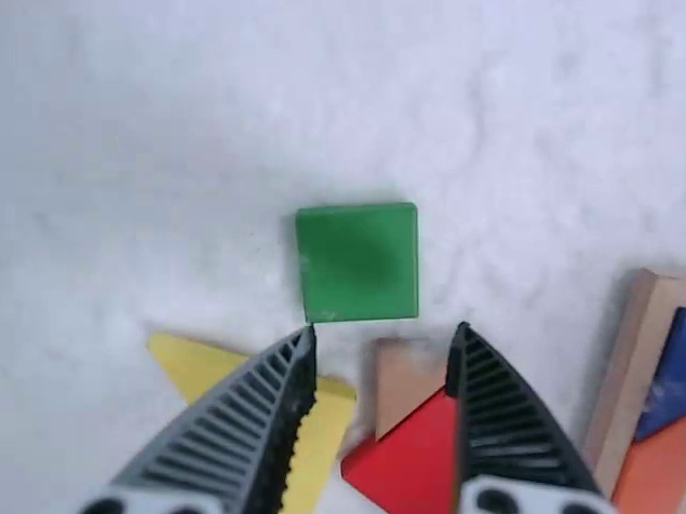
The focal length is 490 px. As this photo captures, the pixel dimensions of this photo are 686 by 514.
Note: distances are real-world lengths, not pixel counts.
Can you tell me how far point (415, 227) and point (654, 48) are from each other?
0.279ft

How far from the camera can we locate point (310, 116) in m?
0.143

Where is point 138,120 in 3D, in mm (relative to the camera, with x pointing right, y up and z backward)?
(-59, 40, -142)

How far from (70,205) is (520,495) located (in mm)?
143

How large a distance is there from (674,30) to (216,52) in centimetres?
13.0

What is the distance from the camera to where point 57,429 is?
17.2cm

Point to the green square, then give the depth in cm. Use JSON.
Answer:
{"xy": [357, 264], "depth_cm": 14.8}

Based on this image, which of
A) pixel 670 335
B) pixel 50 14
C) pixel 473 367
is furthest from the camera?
pixel 670 335

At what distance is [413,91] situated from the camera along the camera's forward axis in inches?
5.56

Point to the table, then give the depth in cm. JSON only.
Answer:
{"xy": [161, 107], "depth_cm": 14.1}

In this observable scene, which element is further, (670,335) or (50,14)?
(670,335)

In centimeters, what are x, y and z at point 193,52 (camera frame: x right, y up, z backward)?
(-4.2, 5.7, -13.7)

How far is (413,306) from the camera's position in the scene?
0.498ft

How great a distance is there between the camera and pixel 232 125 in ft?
0.470

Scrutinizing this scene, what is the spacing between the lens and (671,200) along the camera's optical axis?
0.501ft

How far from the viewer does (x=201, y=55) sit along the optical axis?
0.138m

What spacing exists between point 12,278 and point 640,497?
8.96 inches

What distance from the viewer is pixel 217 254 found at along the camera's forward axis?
155 millimetres

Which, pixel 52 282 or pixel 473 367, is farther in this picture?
pixel 52 282
